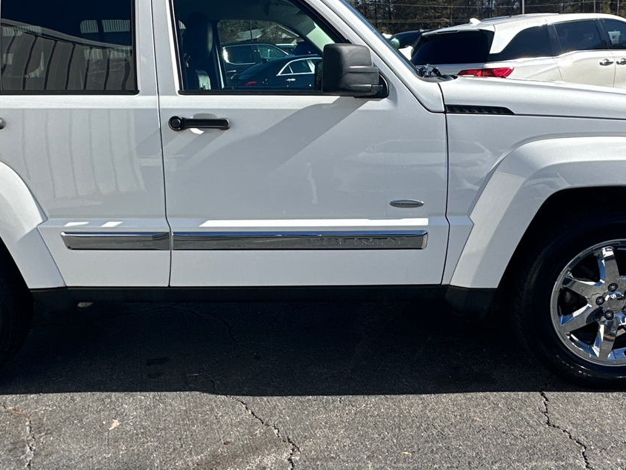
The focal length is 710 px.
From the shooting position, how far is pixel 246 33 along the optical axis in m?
3.46

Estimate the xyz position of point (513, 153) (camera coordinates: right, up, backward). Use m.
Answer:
(0.90, 0.37, -3.31)

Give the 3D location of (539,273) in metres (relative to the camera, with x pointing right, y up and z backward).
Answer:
(1.04, -0.17, -3.42)

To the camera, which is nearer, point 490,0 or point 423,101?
point 423,101

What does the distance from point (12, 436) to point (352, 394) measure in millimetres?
1592

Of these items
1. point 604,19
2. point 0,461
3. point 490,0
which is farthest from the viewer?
point 490,0

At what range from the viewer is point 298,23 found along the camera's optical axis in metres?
3.37

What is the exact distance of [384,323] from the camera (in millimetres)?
4383

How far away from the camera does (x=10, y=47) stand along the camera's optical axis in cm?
321

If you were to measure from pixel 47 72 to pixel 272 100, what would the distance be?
3.53 ft

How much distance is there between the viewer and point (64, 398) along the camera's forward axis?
344 centimetres

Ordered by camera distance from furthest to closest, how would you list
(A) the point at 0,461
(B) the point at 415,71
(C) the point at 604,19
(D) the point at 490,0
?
(D) the point at 490,0 > (C) the point at 604,19 > (B) the point at 415,71 > (A) the point at 0,461

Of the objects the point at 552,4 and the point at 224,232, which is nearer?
the point at 224,232

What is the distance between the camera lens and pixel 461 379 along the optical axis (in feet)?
12.1

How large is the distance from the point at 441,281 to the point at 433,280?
4 centimetres

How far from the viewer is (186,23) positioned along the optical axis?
3.29 meters

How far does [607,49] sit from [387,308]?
8.71 m

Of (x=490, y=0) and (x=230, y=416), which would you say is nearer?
(x=230, y=416)

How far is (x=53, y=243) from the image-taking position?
129 inches

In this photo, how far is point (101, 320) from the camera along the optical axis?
450cm

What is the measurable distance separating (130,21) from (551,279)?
90.4 inches

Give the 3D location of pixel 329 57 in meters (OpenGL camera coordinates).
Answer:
(0.07, 0.78, -3.11)

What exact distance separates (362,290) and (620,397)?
4.29 ft
